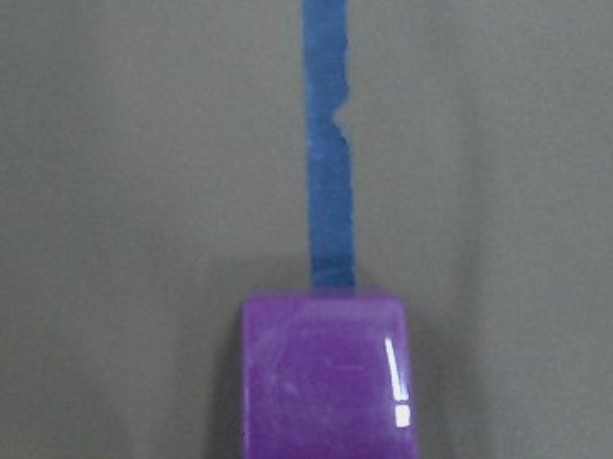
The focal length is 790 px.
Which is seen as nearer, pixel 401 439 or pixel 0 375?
pixel 401 439

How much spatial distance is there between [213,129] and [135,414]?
0.06 m

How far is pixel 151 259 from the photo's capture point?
0.17m

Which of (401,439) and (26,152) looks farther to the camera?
(26,152)

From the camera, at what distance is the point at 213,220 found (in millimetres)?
171

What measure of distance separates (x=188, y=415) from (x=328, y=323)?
4.2 cm

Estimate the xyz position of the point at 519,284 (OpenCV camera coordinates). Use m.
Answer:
(0.046, 0.012, 0.174)

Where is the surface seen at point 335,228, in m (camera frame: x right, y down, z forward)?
(0.006, 0.000, 0.172)

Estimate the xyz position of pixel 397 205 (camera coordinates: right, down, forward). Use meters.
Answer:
(0.020, -0.005, 0.173)

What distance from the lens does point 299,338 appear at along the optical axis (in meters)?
0.15

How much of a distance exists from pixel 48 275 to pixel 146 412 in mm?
36

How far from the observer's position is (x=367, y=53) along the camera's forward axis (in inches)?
6.77

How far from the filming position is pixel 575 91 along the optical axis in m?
0.17

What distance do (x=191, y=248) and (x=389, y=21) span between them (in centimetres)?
6.6

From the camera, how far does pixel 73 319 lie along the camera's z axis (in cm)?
17.0

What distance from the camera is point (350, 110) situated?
172mm

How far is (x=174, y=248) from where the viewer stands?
17.1cm

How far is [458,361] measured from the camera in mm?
174

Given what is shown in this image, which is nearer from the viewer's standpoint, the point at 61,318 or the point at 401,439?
the point at 401,439

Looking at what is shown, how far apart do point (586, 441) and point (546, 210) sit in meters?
0.05

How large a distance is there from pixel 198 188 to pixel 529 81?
76 millimetres
